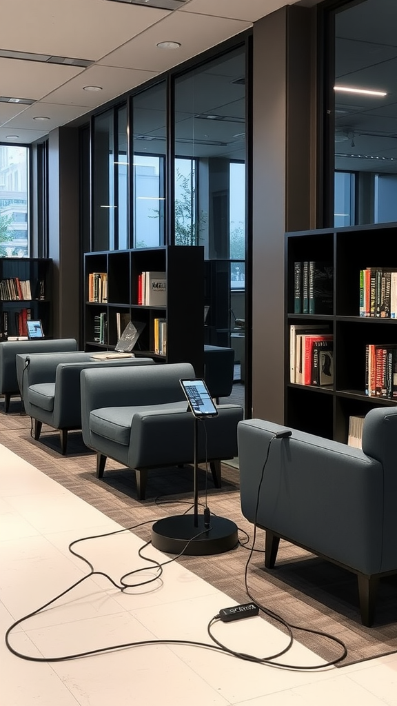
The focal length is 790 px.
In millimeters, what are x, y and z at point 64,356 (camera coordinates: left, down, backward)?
(1186, 34, -6969)

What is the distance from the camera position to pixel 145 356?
22.5ft

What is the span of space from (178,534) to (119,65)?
184 inches

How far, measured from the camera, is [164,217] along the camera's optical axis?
7.46 meters

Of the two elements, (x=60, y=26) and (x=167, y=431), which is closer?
(x=167, y=431)

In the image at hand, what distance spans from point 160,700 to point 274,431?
1.24 m

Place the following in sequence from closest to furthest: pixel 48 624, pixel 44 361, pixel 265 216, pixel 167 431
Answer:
pixel 48 624 → pixel 167 431 → pixel 265 216 → pixel 44 361

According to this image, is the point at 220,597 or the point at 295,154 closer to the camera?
the point at 220,597

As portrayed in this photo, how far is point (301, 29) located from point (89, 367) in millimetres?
2846

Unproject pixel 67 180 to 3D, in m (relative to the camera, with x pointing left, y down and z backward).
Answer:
(1.63, -2.15, -9.80)

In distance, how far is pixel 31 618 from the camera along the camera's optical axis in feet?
9.93

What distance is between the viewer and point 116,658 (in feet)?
8.86

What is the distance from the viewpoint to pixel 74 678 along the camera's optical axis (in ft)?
8.39

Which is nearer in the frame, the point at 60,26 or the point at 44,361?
the point at 60,26

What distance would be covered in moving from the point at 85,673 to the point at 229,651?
50 cm

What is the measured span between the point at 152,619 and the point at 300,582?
0.72 m

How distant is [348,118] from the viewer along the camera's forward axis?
17.1 feet

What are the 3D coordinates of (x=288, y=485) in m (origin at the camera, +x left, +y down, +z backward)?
(-0.37, 0.54, -3.23)

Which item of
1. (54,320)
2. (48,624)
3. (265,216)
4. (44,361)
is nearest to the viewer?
(48,624)

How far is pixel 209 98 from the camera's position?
659cm

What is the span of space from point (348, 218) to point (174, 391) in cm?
169

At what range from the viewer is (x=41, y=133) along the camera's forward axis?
10.1 metres

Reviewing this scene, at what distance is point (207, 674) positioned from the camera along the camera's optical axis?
259cm
